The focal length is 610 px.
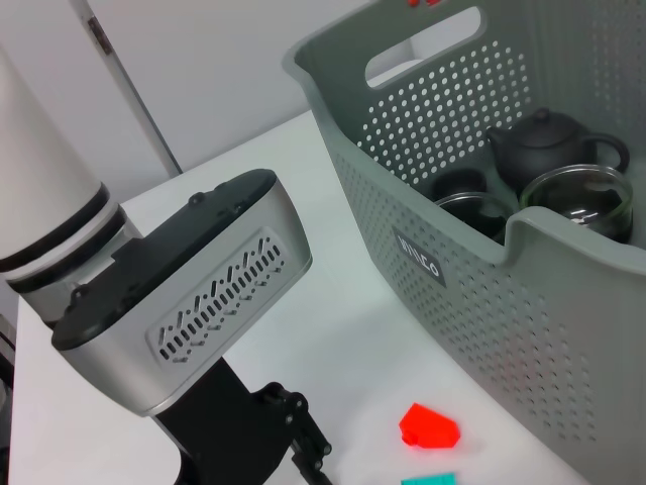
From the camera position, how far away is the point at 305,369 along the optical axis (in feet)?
1.52

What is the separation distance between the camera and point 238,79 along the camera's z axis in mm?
785

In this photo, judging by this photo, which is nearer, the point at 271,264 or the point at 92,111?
the point at 271,264

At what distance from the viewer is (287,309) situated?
1.719ft

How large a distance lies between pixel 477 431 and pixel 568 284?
0.579 feet

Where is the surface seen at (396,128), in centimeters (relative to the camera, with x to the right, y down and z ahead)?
(5.9, -10.2, 53.3)

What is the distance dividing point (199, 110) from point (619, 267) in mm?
676

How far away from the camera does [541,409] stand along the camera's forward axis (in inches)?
12.89

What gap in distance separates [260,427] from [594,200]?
318mm

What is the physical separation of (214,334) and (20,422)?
1.248 ft

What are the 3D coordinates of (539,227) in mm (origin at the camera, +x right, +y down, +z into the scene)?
(74, -6, 217)

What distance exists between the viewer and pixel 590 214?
472 mm

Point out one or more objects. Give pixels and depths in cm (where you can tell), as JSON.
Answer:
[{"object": "glass teacup", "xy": [575, 197]}, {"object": "grey-green storage bin", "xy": [453, 292], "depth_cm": 34.3}, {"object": "dark teapot", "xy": [551, 141], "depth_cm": 51.7}]

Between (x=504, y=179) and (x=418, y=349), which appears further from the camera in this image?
(x=504, y=179)

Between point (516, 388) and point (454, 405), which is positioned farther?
point (454, 405)

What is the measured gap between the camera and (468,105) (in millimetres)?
554

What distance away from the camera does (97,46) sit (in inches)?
27.95

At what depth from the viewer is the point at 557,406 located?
0.31 m
